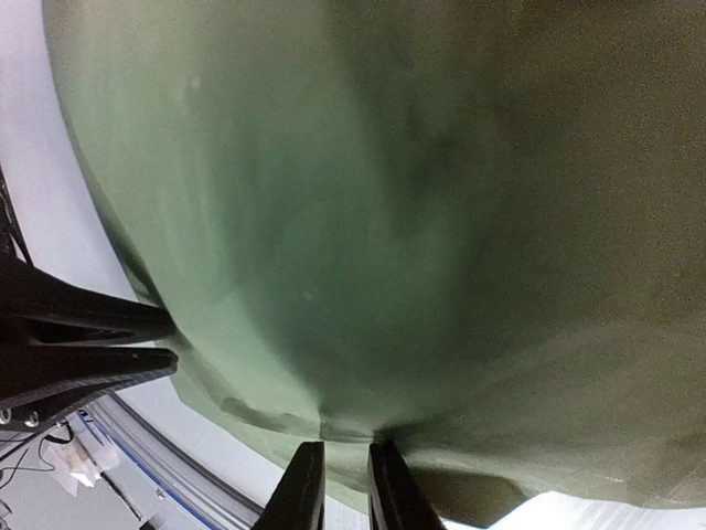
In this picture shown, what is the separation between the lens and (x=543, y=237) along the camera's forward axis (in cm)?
5.9

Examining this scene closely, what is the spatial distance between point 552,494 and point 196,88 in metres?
0.144

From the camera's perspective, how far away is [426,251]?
0.072 m

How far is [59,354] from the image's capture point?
84 mm

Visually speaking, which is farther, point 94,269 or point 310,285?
point 94,269

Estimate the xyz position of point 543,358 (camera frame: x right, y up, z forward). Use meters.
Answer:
(0.039, -0.018, 0.066)

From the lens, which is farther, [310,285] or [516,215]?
[310,285]

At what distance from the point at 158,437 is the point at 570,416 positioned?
10.18 inches

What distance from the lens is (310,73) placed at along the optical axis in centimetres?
7.0

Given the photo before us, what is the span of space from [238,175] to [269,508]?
76mm

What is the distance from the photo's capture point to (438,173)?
65 millimetres

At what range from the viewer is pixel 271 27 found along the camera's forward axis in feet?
0.230

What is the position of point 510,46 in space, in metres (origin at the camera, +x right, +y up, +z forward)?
(0.026, 0.035, 0.050)

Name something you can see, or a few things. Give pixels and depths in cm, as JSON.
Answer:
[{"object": "paper", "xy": [386, 199], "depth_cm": 7.2}]

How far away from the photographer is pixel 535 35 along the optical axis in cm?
4.7

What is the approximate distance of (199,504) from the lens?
21.8 cm

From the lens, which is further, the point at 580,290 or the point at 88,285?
the point at 88,285

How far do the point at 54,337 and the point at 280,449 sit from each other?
93mm
